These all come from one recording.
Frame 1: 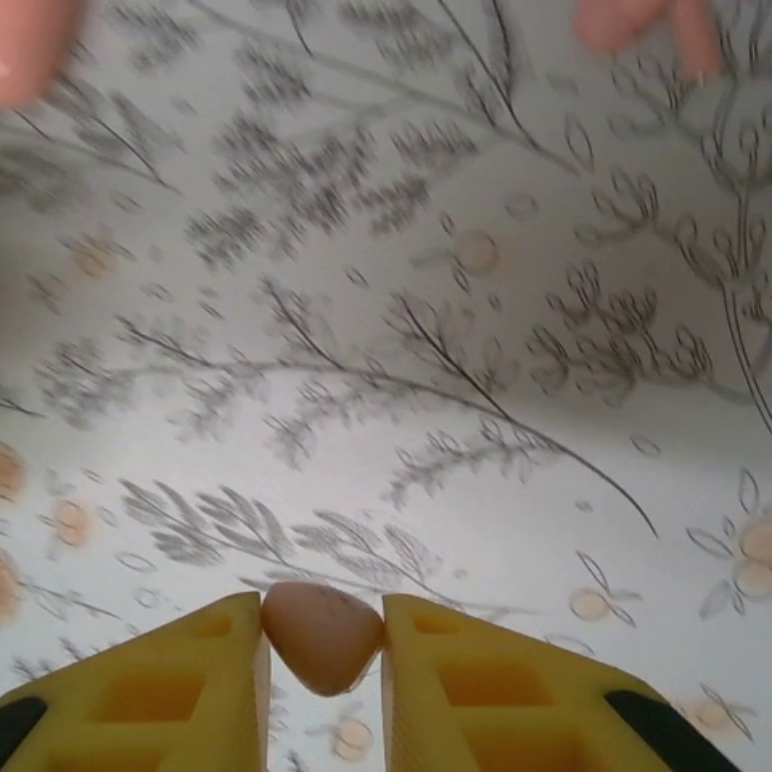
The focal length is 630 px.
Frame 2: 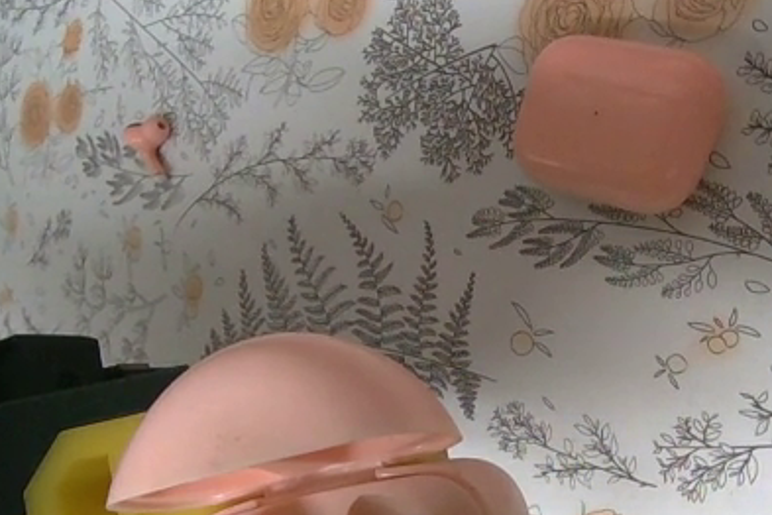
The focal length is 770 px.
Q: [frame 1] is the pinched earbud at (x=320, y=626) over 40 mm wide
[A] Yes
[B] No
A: B
